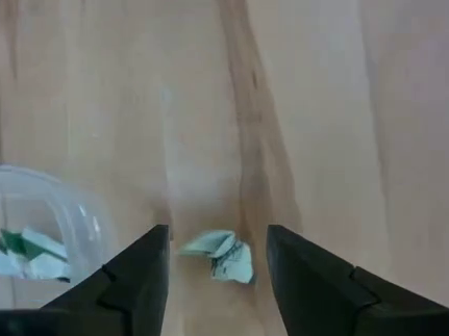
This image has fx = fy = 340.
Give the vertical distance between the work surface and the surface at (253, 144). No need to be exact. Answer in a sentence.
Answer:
It's 0.00 m up.
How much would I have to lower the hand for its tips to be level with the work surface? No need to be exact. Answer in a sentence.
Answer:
The drop is 0.04 m.
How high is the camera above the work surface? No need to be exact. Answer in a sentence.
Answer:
It's 0.15 m up.
